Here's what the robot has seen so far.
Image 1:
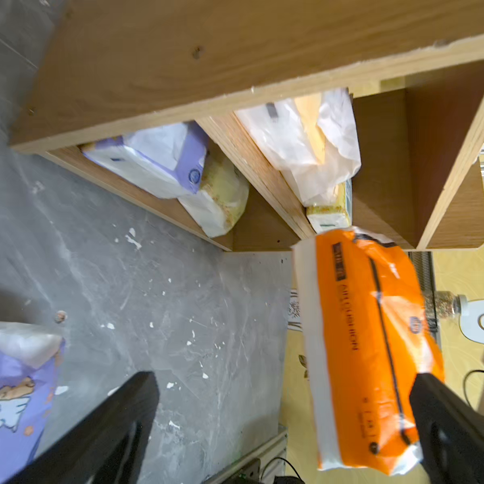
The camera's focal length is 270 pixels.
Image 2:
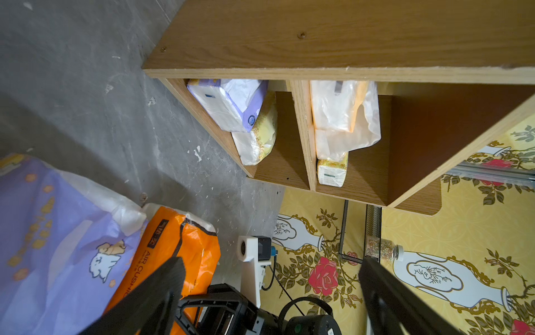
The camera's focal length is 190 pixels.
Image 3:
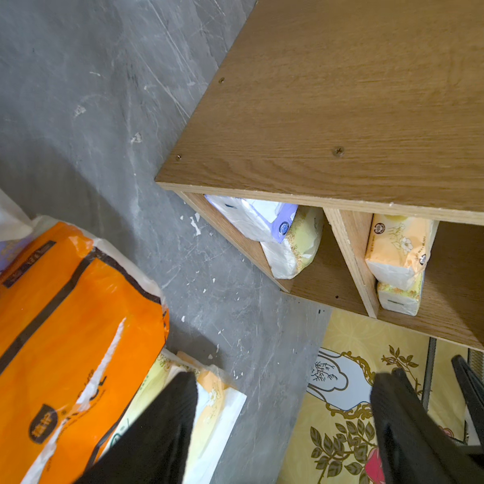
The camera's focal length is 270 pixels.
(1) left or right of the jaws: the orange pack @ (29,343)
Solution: Left, as far as I can tell.
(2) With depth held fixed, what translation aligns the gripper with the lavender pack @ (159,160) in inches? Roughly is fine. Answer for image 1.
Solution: I'd say 4in left and 1in up.
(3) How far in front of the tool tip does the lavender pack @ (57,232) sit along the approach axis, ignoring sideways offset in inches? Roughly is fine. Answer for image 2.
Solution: 1in ahead.
